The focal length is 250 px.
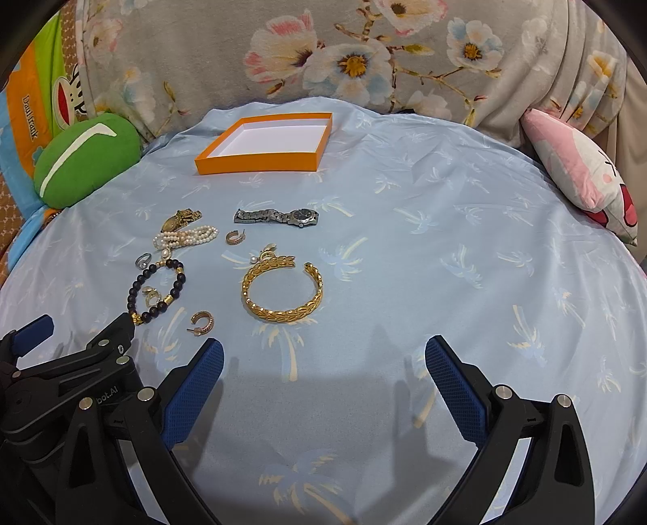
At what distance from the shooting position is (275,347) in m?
0.148

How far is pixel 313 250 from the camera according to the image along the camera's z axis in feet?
0.699

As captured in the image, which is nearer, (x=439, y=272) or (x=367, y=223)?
(x=439, y=272)

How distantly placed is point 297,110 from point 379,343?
1.757 feet

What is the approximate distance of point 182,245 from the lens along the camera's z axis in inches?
8.61

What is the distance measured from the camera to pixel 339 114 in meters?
0.468

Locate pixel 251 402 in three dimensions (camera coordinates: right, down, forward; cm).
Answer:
(-4.1, 7.3, 12.2)

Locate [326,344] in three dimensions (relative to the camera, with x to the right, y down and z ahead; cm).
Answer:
(0.1, 4.5, 14.9)

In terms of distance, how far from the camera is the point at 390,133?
440mm

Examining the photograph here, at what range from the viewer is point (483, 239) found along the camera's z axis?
0.745ft

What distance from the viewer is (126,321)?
12.3cm

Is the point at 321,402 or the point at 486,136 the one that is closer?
the point at 321,402

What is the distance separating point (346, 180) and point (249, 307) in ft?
0.733

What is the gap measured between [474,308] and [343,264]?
110 mm

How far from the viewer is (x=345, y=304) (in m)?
0.172

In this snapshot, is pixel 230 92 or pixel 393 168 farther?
pixel 230 92

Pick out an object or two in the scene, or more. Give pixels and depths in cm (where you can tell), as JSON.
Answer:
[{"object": "silver watch", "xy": [279, 217], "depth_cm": 24.5}, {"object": "grey floral blanket", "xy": [364, 53]}, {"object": "gold cuff bangle", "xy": [282, 291]}]

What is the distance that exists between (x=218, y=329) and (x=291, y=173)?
0.259m
